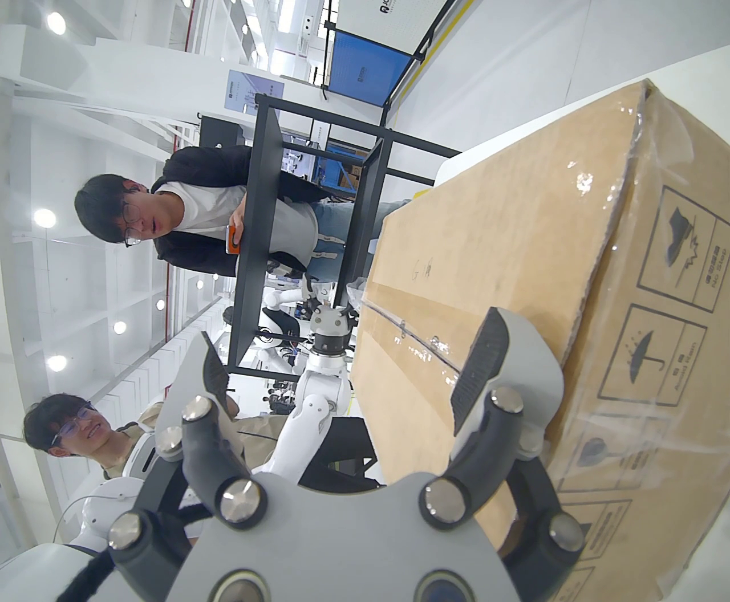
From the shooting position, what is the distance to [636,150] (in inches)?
2.76

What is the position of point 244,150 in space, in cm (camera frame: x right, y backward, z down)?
(-36.9, -87.4, -50.5)

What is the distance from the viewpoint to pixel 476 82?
5.232 ft

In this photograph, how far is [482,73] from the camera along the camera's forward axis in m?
1.549

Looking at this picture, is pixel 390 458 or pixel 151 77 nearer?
pixel 390 458

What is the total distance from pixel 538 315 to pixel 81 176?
5203 mm

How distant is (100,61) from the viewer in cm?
275.0

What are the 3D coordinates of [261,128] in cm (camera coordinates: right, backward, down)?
(-25.1, -69.4, -46.2)

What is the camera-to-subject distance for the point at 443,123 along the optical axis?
1921 millimetres

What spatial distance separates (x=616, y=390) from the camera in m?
0.085

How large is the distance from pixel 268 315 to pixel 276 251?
0.926 metres

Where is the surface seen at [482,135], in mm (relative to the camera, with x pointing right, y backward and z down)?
(688, -1440, -928)

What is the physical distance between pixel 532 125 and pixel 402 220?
0.242 meters

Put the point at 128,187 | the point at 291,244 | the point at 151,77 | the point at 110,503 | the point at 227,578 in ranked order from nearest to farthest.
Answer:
the point at 227,578
the point at 110,503
the point at 128,187
the point at 291,244
the point at 151,77

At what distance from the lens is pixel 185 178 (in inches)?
33.19

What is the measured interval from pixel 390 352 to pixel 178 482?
0.603 ft

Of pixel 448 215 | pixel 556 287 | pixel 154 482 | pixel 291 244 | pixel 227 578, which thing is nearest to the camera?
pixel 227 578

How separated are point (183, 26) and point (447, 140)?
13.235 feet

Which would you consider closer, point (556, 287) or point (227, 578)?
point (227, 578)

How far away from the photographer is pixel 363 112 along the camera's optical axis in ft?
10.484

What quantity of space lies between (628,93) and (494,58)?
2058 millimetres

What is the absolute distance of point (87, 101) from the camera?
2948 mm
